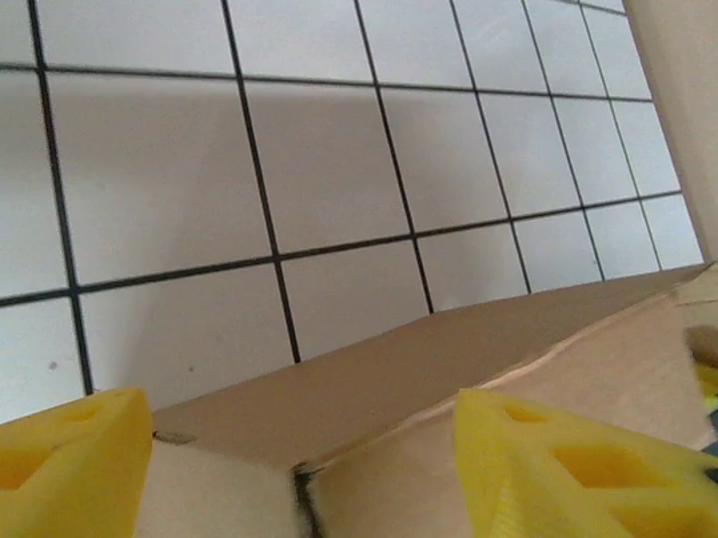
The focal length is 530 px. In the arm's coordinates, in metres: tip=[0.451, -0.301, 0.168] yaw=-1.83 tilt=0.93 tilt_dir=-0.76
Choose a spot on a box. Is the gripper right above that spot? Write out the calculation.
Box: at (331, 445)
Going straight down, the gripper lands at: (99, 402)
Error right in the picture: about 0.014 m
Error up in the picture: about -0.007 m
Picture right, in the arm's axes = (cos(yaw), sin(yaw)) = (cos(-1.83), sin(-1.83)) = (-0.256, -0.967)
Picture up, in the arm's axes = (-sin(yaw), cos(yaw)) = (0.967, -0.256)
Move = error right * picture right + error up * picture up = 0.014 * (-0.256, -0.967) + (-0.007) * (0.967, -0.256) = (-0.010, -0.012) m
Goal = tip + move = (0.451, -0.301) + (-0.010, -0.012) = (0.441, -0.313) m
Length of the move = sqrt((-0.010)^2 + (-0.012)^2) = 0.016 m
Lined up (within 0.02 m)? 0.016 < 0.02, so yes
